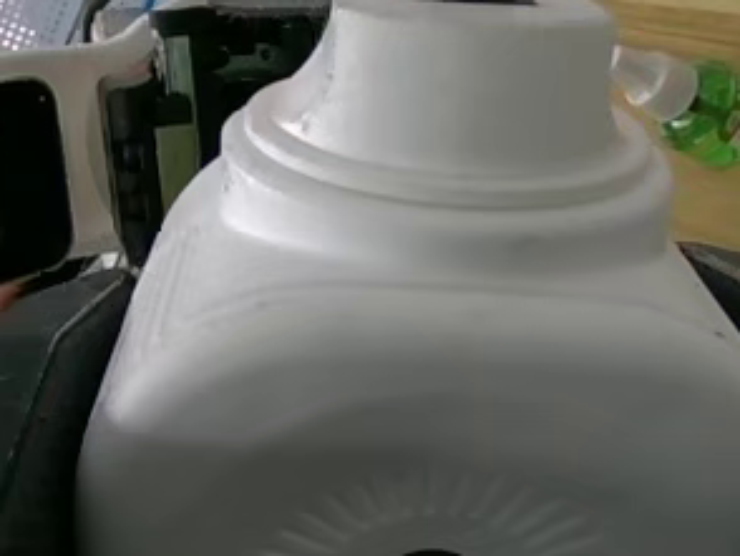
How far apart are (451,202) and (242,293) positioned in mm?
16

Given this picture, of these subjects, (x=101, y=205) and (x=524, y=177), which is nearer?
(x=524, y=177)

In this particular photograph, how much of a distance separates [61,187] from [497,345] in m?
0.149

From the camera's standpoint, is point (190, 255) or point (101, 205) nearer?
point (190, 255)

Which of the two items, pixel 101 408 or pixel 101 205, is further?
pixel 101 205

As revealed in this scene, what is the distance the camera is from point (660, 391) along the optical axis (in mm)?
70

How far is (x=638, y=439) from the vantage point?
0.231ft

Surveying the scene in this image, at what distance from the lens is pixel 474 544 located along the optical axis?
0.245ft

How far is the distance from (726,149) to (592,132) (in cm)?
41.2

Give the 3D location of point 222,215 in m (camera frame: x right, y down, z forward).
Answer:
(-0.012, -0.005, 0.081)

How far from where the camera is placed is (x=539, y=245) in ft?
0.238

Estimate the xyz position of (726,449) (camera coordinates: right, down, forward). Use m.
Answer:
(0.025, 0.012, 0.072)

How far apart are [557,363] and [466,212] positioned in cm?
1.2

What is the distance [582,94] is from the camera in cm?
7.4

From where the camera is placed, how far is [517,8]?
0.074 m

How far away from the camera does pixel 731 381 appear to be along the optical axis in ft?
0.235

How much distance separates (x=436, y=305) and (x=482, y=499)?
0.014 metres

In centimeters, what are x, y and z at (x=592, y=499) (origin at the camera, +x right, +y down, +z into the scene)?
(1.6, 1.6, 7.2)

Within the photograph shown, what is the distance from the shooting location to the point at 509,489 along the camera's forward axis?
2.83 inches

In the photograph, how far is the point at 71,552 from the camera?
75mm
